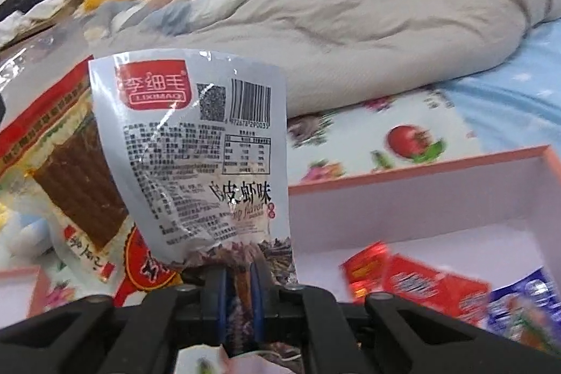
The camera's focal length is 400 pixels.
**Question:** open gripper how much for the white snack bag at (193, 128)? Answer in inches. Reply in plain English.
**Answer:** A grasp on the white snack bag at (193, 128) requires a jaw opening of about 2.8 inches.

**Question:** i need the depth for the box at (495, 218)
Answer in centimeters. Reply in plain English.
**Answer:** The z-distance from the camera to the box at (495, 218) is 39.8 centimeters.

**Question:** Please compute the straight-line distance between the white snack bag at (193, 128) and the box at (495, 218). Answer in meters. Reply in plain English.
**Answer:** The 3D distance between the white snack bag at (193, 128) and the box at (495, 218) comes to 0.415 meters.

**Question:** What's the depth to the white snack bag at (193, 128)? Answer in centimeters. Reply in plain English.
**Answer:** The depth of the white snack bag at (193, 128) is 15.1 centimeters.

